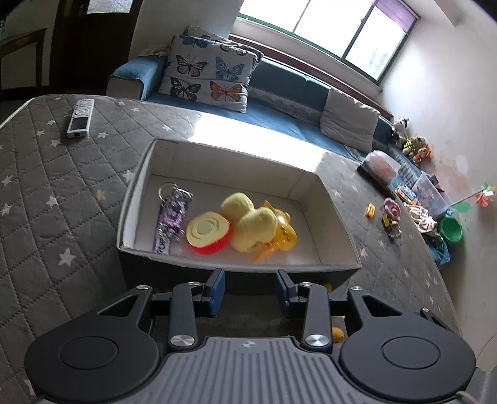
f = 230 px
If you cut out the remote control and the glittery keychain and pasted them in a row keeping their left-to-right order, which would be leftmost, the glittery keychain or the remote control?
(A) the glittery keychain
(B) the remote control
B
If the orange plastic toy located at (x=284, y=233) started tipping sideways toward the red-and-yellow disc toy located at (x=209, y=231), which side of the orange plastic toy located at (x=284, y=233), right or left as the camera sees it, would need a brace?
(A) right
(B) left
B
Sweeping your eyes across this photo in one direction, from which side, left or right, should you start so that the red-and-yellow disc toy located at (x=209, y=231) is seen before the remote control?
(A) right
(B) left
A
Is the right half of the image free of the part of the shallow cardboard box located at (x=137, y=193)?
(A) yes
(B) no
A
